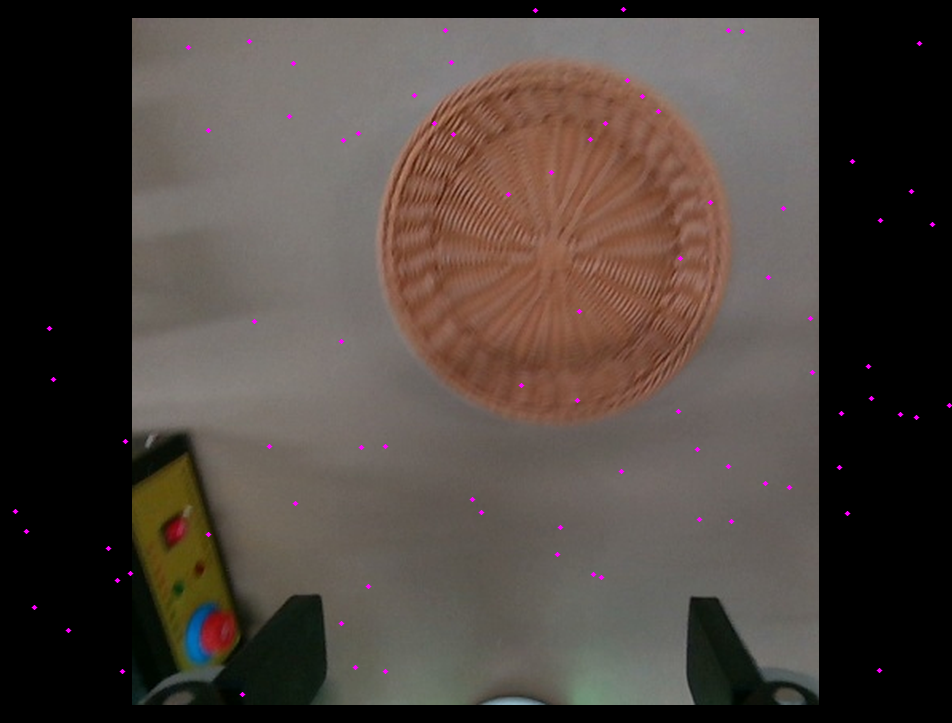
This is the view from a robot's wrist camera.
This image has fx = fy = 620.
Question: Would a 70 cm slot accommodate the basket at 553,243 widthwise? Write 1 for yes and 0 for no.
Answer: 1

